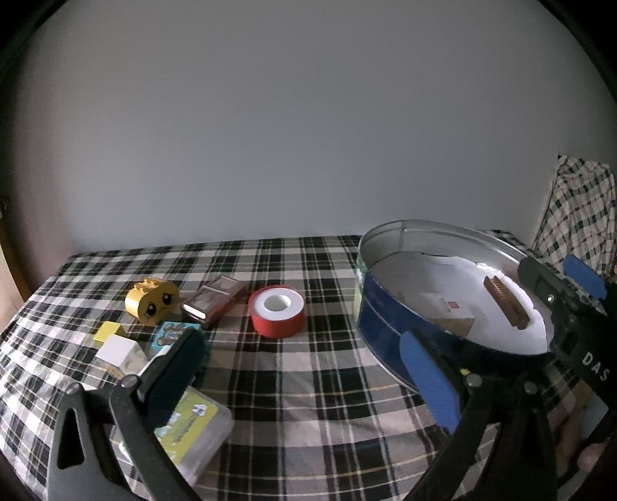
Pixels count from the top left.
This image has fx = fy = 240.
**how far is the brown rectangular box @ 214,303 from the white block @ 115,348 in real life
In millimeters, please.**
around 118 millimeters

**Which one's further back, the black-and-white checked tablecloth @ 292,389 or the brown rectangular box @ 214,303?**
the brown rectangular box

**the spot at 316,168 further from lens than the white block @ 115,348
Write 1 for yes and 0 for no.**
1

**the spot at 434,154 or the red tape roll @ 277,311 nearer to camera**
the red tape roll @ 277,311

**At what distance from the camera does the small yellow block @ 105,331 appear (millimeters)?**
around 174 millimeters

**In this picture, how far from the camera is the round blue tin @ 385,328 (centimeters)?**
around 17.2 centimeters

